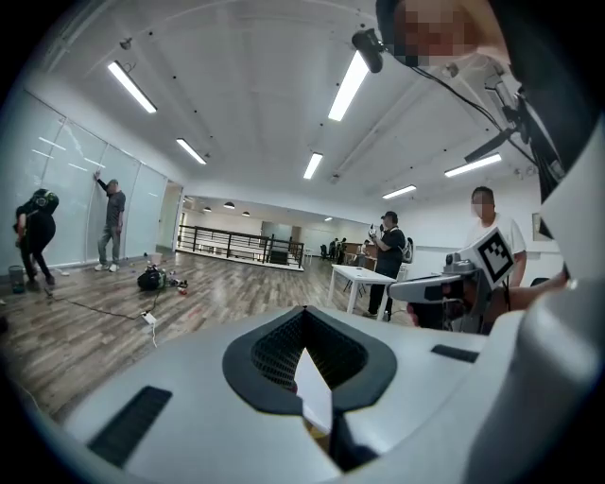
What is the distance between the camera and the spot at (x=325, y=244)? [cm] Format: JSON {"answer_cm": 603}
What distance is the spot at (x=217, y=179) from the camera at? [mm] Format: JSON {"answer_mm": 4464}
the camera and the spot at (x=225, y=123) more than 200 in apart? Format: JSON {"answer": false}
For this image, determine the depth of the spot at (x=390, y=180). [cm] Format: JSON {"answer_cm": 388}
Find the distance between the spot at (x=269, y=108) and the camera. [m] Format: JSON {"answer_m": 2.33}
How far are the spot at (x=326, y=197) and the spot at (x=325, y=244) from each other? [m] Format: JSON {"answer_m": 2.03}
